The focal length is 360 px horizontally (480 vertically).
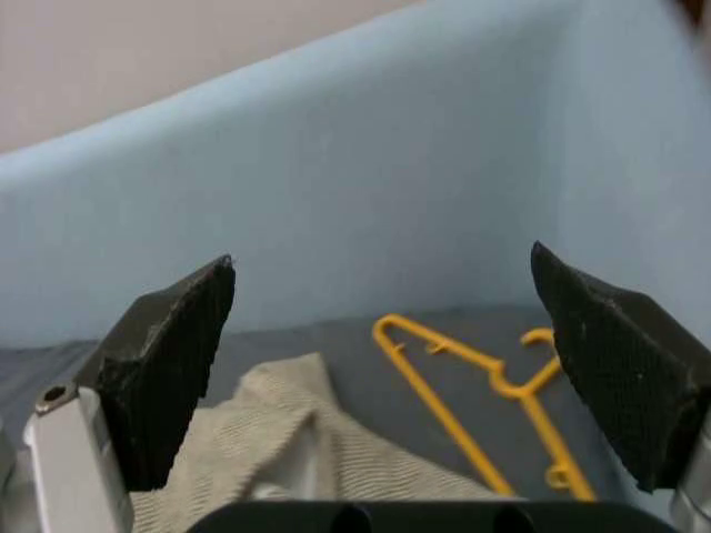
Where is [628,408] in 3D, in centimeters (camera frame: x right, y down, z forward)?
(6.5, 2.5, 8.4)

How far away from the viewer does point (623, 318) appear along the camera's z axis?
85mm

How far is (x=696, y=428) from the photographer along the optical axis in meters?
0.071

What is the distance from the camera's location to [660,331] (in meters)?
0.080

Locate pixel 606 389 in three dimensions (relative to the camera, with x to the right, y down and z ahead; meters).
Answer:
(0.065, 0.023, 0.091)

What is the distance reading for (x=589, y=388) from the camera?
97mm

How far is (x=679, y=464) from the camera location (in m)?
0.075

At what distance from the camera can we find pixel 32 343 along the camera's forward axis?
73.3cm

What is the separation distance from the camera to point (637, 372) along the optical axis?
0.081 m

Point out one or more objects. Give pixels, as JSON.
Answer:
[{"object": "hanger", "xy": [478, 383]}]

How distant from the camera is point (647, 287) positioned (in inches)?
11.72
